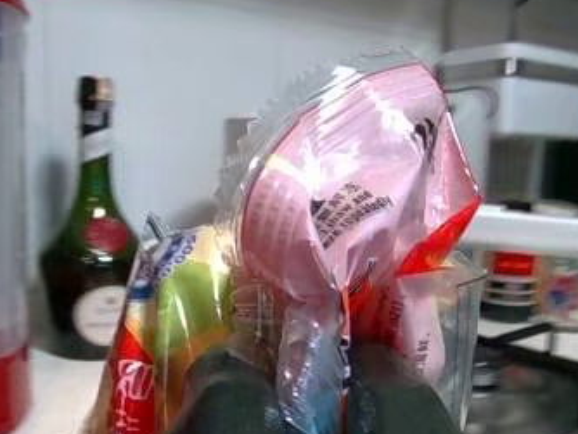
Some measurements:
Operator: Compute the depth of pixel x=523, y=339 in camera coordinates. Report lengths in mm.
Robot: 737 millimeters.
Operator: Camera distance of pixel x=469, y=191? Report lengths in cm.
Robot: 9.7 centimeters.
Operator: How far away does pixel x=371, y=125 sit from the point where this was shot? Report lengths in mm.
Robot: 92 millimeters.
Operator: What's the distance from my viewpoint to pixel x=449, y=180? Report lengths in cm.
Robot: 9.6 centimeters.
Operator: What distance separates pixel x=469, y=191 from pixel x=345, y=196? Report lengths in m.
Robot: 0.021 meters.
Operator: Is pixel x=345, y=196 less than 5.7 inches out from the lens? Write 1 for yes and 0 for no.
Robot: 1
